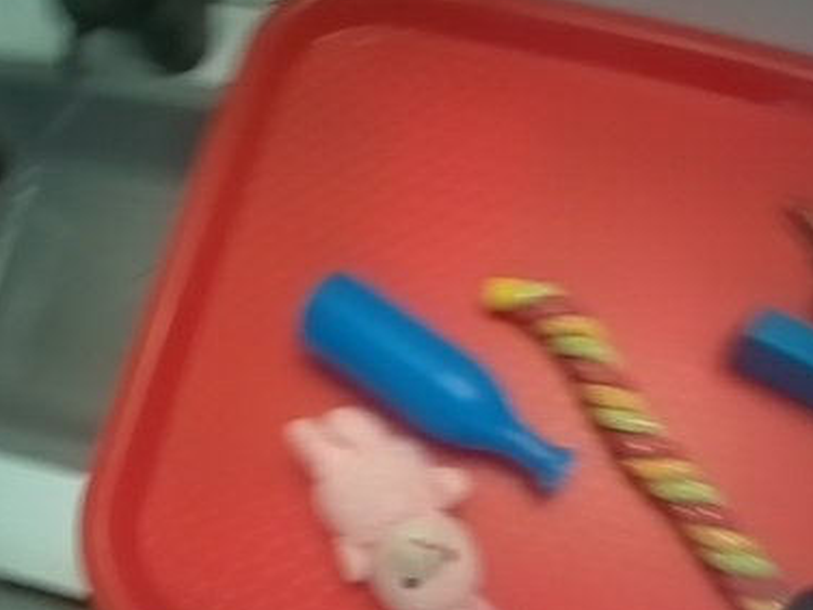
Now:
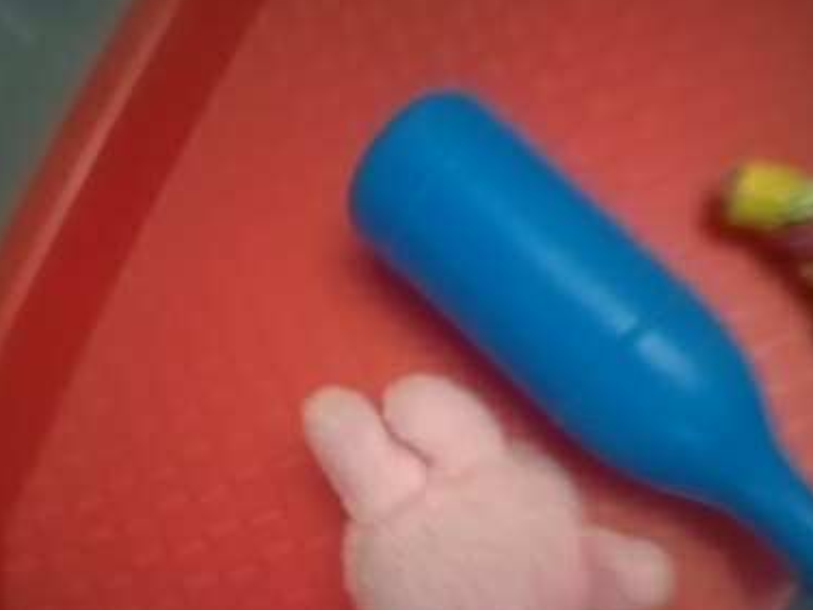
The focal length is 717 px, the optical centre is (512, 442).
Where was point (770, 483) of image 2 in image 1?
[514, 434]
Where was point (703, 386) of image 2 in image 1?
[473, 393]
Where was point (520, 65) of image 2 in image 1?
[379, 239]
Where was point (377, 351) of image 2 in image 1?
[323, 402]
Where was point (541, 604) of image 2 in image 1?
[409, 502]
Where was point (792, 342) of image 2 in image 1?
[541, 364]
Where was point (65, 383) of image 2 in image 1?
[160, 444]
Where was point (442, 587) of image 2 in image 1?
[362, 501]
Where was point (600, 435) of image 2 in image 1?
[432, 424]
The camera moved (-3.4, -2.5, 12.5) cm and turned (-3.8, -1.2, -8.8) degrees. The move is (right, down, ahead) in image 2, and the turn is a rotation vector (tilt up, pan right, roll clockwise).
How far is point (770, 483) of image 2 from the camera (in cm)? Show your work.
In image 1: (514, 434)
Lens distortion: small
With the camera's turn undone = (514, 434) rotated by (3.8, 1.2, 8.8) degrees = (534, 388)
Disparity in x = 534 − 770 = -236 px
Pixels from centre = 534 − 512 = 22 px
Depth = (focal length × move right − pixels from centre × move ahead) / disparity = (717 × (-3.4) − 22 × 12.5) / (-236) = (-2437.8 − 275) / (-236) = -2712.8 / (-236) = 11.5 cm
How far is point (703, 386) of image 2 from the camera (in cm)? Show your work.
In image 1: (473, 393)
Lens distortion: small
With the camera's turn undone = (473, 393) rotated by (3.8, 1.2, 8.8) degrees = (499, 341)
Disparity in x = 499 − 703 = -204 px
Pixels from centre = 499 − 512 = -13 px
Depth = (focal length × move right − pixels from centre × move ahead) / disparity = (717 × (-3.4) − (-13) × 12.5) / (-204) = (-2437.8 − (-162.5)) / (-204) = -2275.3 / (-204) = 11.2 cm
